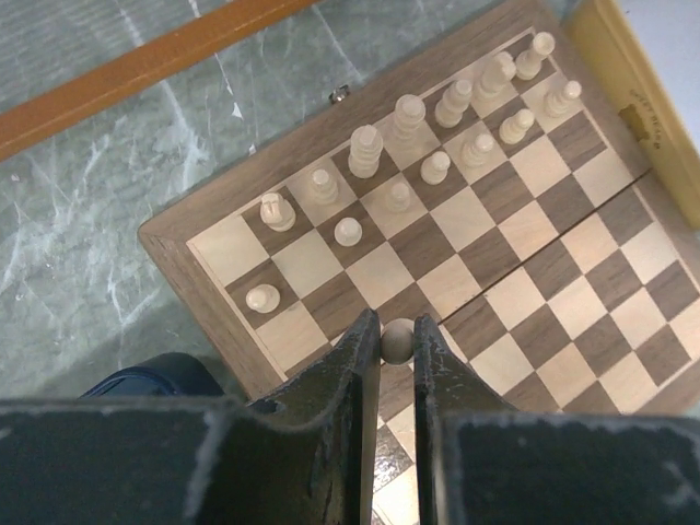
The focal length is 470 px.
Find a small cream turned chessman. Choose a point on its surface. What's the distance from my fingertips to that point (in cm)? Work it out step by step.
Where the fingertips would meet: pixel (400, 321), depth ≈ 14.9 cm
Small cream turned chessman: pixel (528, 60), depth ≈ 28.7 cm
Forward = object depth − fingertip depth = 28.7 − 14.9 = 13.8 cm
Right of the fingertips ≈ 7.3 cm
Down from the fingertips ≈ -14.3 cm
Straight-line distance = √(forward² + right² + down²) = √(13.8² + 7.3² + (-14.3)²) = 21.2 cm
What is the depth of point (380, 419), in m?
0.28
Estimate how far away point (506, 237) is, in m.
0.29
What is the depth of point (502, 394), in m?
0.29
